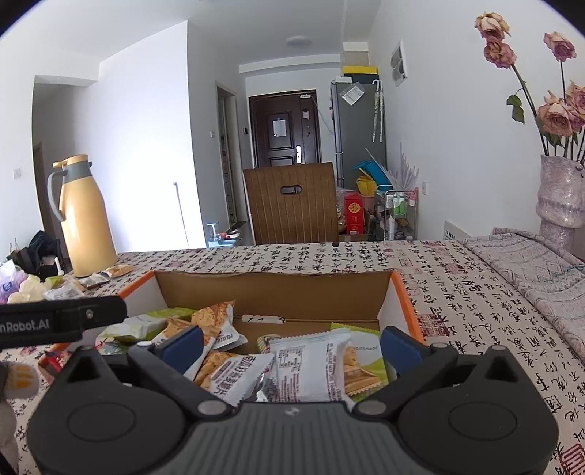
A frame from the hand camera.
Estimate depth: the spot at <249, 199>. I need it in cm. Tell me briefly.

Approximately 112 centimetres.

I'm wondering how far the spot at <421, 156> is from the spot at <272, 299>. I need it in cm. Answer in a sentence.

My estimate is 181 centimetres.

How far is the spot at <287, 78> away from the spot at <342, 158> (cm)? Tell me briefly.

Around 238 centimetres.

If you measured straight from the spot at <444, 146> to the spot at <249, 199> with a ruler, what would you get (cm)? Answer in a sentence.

I'd say 110 centimetres.

